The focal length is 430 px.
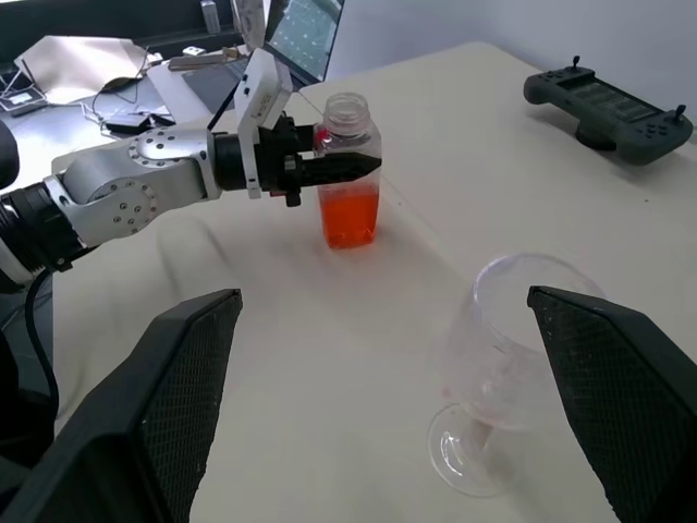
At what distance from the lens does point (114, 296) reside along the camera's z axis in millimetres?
414

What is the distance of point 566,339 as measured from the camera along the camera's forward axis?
0.294 feet

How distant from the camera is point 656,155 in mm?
480

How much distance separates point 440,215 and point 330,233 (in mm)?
131

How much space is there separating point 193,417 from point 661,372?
0.07 meters

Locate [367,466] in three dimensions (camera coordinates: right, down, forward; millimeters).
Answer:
(16, 144, 299)

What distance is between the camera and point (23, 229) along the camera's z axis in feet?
1.03

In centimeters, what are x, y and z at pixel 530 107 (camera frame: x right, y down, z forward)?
(28.1, -23.3, 64.7)

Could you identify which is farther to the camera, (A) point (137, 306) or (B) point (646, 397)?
(A) point (137, 306)

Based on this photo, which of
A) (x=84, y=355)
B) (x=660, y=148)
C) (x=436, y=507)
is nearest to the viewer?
(x=436, y=507)

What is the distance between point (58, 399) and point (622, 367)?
1.313 feet

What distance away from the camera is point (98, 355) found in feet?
1.21

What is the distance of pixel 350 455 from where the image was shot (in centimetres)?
30.4

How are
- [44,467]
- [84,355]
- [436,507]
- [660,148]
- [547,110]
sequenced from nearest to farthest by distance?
[44,467] < [436,507] < [84,355] < [660,148] < [547,110]

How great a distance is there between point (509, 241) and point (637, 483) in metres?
0.41

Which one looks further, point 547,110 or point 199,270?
point 547,110

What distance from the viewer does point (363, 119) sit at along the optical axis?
36.1cm

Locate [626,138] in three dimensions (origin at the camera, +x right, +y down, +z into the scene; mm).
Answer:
(323, -140, 489)

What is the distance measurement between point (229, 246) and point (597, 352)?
41.9 centimetres

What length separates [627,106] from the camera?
53.3 cm

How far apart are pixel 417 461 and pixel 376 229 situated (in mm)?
245

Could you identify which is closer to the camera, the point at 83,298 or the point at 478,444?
the point at 478,444

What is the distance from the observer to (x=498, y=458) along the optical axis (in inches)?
11.79
